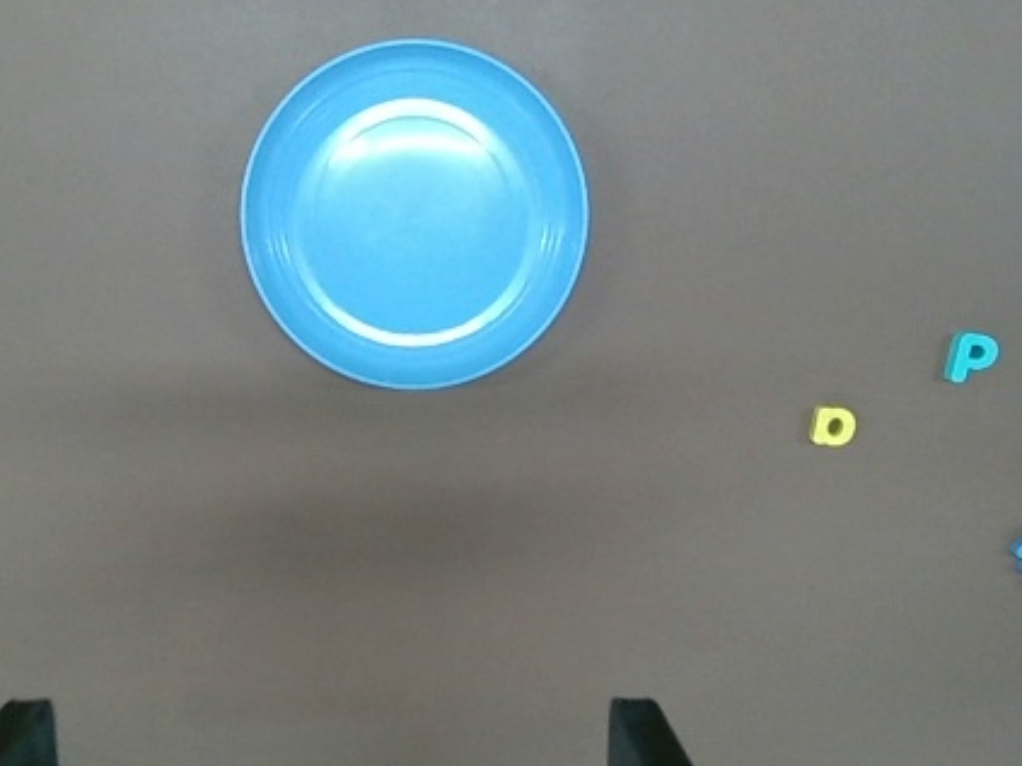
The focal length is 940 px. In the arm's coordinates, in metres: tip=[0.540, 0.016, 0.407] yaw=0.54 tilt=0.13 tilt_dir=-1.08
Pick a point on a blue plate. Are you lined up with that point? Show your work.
Blue plate: at (416, 211)
Going straight down, the gripper lands at: (380, 321)
Offset right in the image ≈ 0.023 m
Offset up in the image ≈ 0.064 m
Image right, in the arm's axes = (cos(yaw), sin(yaw)) = (cos(0.54), sin(0.54)) = (0.858, 0.514)
Image up, in the arm's axes = (-sin(yaw), cos(yaw)) = (-0.514, 0.858)
Move = offset right × image right + offset up × image up = 0.023 × (0.858, 0.514) + 0.064 × (-0.514, 0.858) = (-0.013, 0.067) m
Target = tip + move = (0.540, 0.016) + (-0.013, 0.067) = (0.527, 0.083) m
Distance to move = √((-0.013)² + 0.067²) = 0.068 m
Lined up (within 0.02 m)? 0.068 ≥ 0.02, so no
